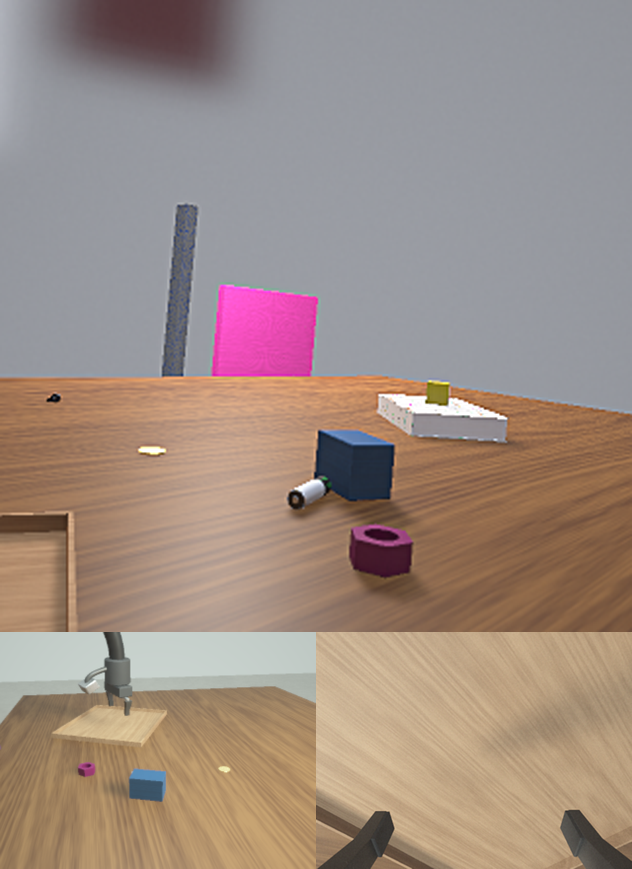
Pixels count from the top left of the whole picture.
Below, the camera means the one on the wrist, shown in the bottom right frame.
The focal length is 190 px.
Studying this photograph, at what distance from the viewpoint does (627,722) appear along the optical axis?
0.409 ft

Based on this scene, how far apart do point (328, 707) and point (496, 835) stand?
0.537 feet

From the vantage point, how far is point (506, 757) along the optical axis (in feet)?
0.439

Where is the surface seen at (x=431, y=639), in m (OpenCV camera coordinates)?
(-0.022, -0.059, 0.098)

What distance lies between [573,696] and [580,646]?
0.089ft

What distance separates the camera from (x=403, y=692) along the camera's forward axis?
0.363 ft

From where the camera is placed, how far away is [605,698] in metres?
0.116

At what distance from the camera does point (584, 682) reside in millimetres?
111

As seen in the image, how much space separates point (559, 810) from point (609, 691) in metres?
0.099

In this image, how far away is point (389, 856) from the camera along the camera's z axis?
0.167 metres

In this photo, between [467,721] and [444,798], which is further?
[444,798]

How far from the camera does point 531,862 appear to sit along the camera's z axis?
0.195 m

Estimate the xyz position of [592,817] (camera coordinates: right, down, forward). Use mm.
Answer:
(105, 60, 166)

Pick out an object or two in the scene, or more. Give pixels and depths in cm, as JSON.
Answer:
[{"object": "tray", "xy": [475, 742], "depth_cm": 12.8}]

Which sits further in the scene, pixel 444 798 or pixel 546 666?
pixel 444 798

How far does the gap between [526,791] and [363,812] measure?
0.442 feet

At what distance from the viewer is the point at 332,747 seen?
0.126 m

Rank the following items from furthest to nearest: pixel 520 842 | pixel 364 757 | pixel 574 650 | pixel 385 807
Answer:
pixel 520 842, pixel 385 807, pixel 364 757, pixel 574 650
